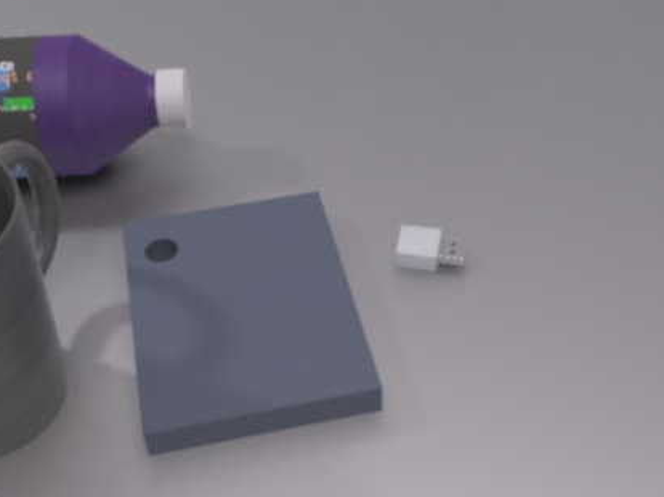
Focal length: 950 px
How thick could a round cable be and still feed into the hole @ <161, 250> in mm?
15 mm.

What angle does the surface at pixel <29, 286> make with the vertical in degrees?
3°.

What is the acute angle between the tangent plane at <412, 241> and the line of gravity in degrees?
89°.

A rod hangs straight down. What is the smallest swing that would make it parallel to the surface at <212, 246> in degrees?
90°.

